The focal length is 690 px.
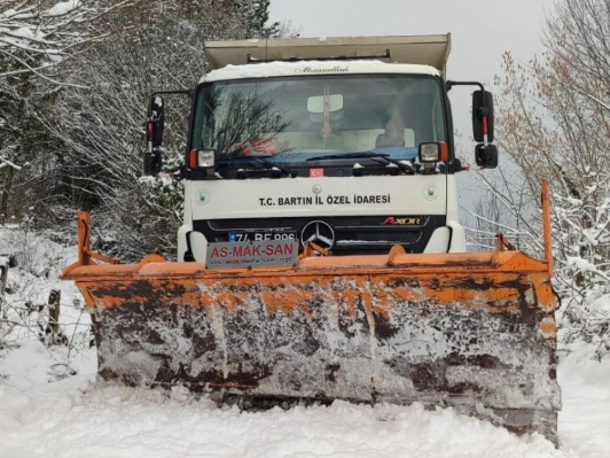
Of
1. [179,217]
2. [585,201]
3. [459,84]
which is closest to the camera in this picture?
[459,84]

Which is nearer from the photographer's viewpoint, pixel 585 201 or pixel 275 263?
pixel 275 263

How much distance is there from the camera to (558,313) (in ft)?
26.4

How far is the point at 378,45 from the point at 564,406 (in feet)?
11.0

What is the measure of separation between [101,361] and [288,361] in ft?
4.31

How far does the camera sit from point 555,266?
9548 mm

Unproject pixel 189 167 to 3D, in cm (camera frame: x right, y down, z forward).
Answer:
(-88, -47, 527)

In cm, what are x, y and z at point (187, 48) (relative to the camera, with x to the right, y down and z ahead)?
(-347, -531, 2045)

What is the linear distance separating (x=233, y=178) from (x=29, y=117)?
55.7ft

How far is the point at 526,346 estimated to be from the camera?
3.81 meters

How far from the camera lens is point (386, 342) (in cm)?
406

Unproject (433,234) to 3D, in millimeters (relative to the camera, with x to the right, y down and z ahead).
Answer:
(924, 41, 4941)

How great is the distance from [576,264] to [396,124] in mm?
3349

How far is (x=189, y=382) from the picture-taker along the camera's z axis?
4.42m

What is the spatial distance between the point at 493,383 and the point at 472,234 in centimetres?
684

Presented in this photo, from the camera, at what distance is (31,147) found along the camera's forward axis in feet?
69.9

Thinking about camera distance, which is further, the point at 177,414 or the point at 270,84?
the point at 270,84

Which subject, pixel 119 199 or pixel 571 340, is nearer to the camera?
pixel 571 340

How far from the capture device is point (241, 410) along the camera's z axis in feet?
14.2

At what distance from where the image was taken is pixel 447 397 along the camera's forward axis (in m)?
3.95

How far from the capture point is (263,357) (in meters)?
4.28

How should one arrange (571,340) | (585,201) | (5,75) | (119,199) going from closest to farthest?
(5,75) < (571,340) < (585,201) < (119,199)

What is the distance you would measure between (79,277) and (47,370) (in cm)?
261
